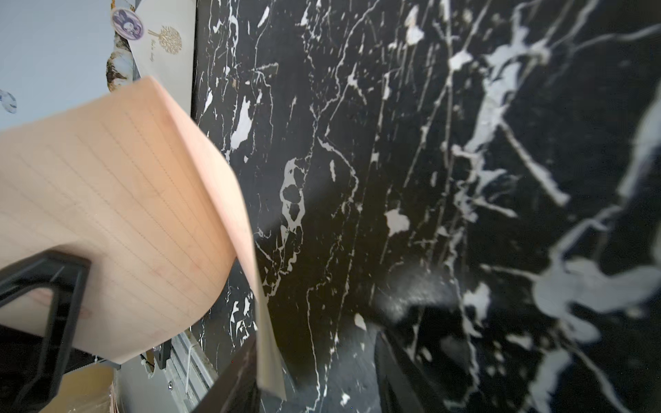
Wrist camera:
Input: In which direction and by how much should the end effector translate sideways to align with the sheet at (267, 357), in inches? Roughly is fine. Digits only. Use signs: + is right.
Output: -1
